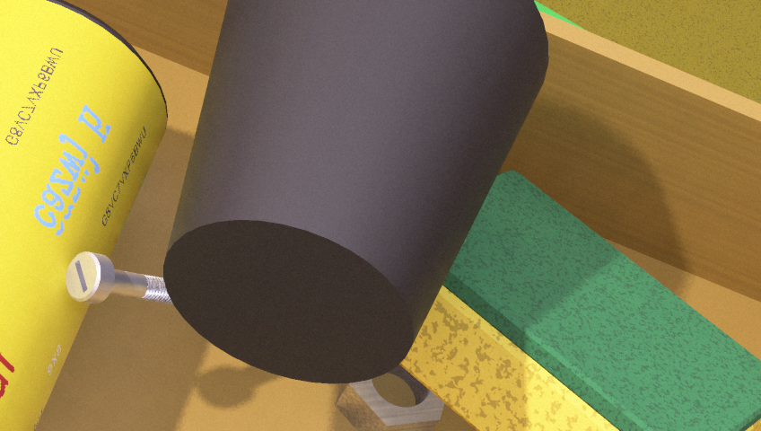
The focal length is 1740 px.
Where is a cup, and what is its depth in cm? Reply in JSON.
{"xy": [344, 172], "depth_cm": 35.8}
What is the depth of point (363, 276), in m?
0.357
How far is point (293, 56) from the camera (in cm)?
37.4
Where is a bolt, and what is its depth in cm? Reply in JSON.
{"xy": [102, 281], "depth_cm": 39.0}
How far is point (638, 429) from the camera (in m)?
0.404
